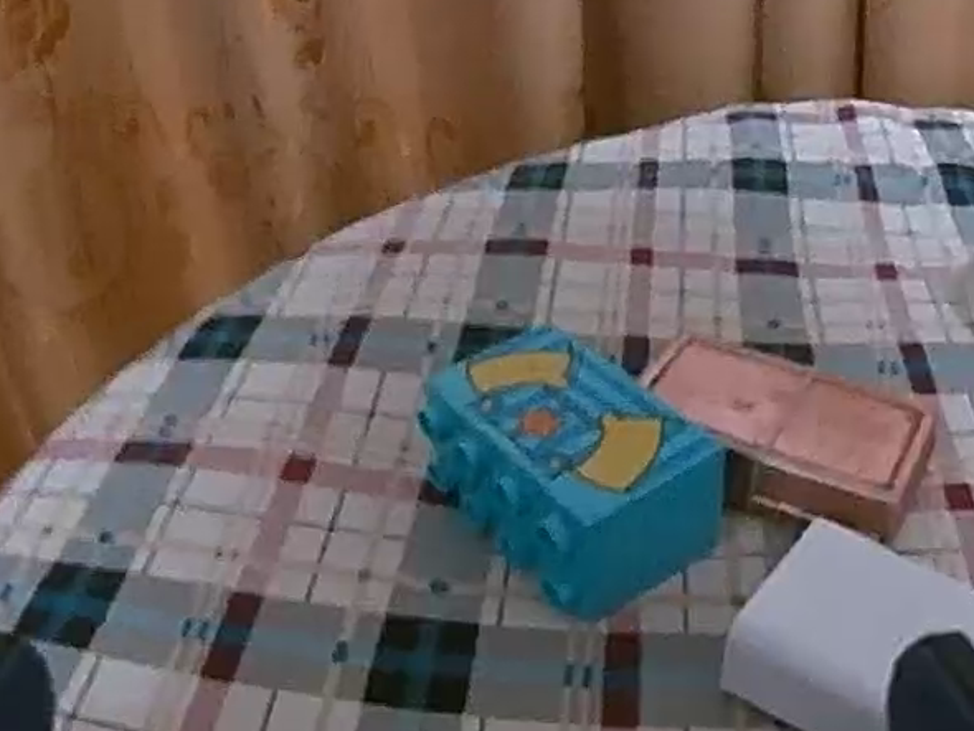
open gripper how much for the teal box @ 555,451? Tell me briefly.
About 48 mm across.
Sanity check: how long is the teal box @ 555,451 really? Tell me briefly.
Roughly 69 mm.
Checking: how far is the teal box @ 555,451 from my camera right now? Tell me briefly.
Around 211 mm.
